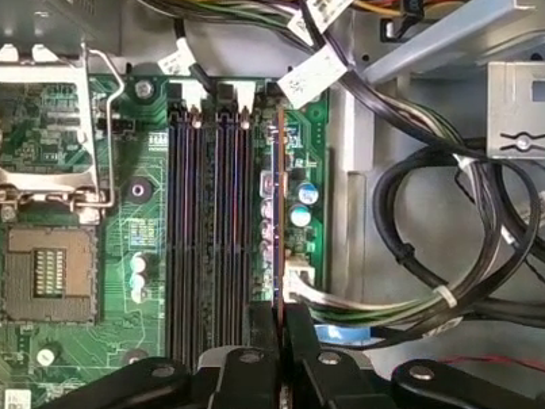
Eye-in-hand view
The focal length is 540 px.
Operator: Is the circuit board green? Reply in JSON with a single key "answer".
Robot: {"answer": "yes"}
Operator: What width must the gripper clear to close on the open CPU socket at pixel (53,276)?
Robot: about 0.040 m
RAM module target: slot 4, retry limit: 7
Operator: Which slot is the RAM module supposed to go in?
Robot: Slot 4
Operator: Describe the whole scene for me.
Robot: A green motherboard sits inside a grey metal case, with a CPU socket on the left and dark memory slots in the middle. Bundles of black and multicoloured cables with white tags run across the top and down the right side. Black gripper fingers reach in from the bottom edge.
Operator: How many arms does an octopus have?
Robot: Eight arms
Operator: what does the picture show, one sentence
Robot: The inside of a computer case, with a green motherboard, looped cables on the right and a black gripper coming in from the bottom.
